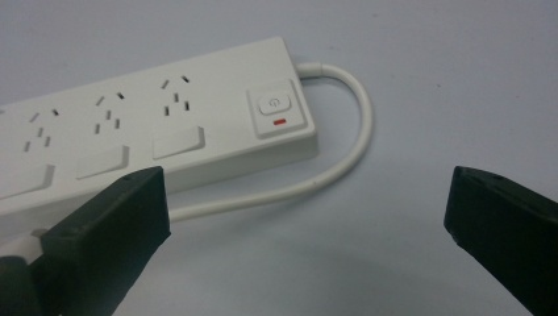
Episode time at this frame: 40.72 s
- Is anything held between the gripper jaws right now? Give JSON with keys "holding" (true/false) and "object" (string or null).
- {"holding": false, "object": null}
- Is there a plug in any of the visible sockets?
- No, none plugged in.
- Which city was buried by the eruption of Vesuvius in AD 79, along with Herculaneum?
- Pompeii was buried by that eruption.
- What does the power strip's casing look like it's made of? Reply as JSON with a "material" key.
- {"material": "plastic"}
- How far into the scene is the square power button at (277, 109), counting from the camera?
- about 16.3 cm
- Find the distance between the surface at (159, 263) and the camera.
- about 15.6 cm
- i need the depth for the surface at (248, 233)
- about 15.8 cm
- Please determine how far apart the surface at (41, 216) and the square power button at (277, 109) are.
- about 14.8 cm
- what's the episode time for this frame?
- 40.72 s
